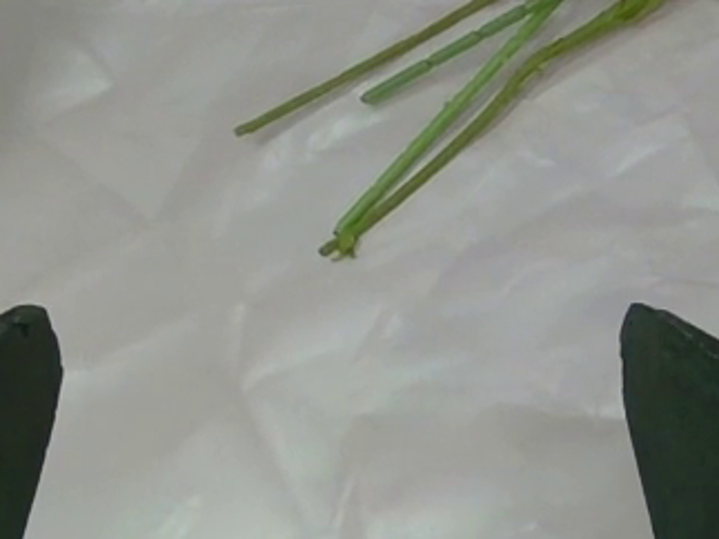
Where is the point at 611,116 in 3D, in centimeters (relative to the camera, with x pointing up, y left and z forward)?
(5.4, -8.8, 33.5)

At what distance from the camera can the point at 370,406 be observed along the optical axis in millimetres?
340

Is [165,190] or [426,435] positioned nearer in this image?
[426,435]

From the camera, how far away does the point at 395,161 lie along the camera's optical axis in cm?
35.9

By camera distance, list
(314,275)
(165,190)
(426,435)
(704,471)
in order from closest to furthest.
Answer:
(704,471) → (426,435) → (314,275) → (165,190)

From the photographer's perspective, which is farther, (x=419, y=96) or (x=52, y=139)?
(x=52, y=139)

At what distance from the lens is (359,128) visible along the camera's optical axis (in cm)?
37.2

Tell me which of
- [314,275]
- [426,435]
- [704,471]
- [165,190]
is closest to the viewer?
[704,471]

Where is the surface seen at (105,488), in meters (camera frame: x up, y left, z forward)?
(-0.083, 0.096, 0.365)

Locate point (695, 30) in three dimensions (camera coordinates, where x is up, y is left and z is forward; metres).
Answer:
(0.084, -0.118, 0.332)

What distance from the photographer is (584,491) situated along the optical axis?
30.5 cm

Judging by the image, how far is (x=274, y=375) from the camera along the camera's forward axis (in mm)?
356

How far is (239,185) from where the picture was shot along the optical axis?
385 millimetres

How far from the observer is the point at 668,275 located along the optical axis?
1.024ft

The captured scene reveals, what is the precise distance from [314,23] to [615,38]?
12.4 centimetres

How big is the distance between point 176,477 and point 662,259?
0.624 feet

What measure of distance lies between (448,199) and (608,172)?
5.8 centimetres

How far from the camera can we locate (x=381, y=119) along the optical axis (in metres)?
0.370

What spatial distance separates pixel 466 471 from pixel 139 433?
0.423 ft

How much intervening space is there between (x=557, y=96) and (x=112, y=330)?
197 mm

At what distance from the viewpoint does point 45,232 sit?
41.1 centimetres

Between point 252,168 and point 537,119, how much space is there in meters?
0.116

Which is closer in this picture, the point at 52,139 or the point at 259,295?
the point at 259,295
